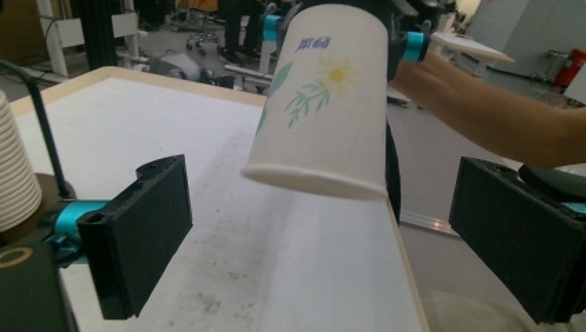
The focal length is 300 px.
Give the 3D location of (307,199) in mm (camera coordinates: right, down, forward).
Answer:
(17, 41, 365)

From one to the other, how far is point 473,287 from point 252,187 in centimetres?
105.7

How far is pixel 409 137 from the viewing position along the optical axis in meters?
2.307

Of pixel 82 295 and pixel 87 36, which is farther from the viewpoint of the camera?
pixel 87 36

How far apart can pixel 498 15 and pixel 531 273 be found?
6.110m

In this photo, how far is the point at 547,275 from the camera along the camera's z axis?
0.062 metres

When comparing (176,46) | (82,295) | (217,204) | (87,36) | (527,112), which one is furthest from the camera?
(176,46)

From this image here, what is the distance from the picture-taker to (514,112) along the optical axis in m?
0.352

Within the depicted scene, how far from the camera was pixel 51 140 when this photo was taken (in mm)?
253

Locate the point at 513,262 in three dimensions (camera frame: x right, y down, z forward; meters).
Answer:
(0.052, 0.023, 0.070)

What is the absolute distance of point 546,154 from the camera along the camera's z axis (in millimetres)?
358

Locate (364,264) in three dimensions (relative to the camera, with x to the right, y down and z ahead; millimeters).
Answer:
(70, 97, 295)

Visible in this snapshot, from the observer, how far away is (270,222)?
321mm

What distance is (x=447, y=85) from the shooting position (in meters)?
0.352

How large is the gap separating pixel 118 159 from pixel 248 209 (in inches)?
6.81

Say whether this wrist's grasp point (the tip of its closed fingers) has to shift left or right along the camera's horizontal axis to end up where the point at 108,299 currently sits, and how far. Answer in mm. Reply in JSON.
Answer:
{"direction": "left", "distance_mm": 50}

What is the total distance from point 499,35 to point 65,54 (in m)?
5.761

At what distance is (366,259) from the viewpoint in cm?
30.3

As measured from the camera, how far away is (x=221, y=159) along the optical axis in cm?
40.2

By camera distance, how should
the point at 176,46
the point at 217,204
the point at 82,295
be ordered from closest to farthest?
the point at 82,295, the point at 217,204, the point at 176,46

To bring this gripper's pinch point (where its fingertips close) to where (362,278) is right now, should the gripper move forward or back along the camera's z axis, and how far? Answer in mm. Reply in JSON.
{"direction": "forward", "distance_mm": 167}

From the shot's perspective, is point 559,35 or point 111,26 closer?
point 111,26

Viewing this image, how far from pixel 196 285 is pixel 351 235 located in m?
0.166

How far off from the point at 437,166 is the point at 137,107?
1903 millimetres

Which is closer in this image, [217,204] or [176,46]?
[217,204]

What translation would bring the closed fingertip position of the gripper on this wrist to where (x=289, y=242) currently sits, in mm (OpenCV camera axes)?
(-13, 70, 188)

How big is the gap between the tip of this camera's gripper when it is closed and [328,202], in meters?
0.260
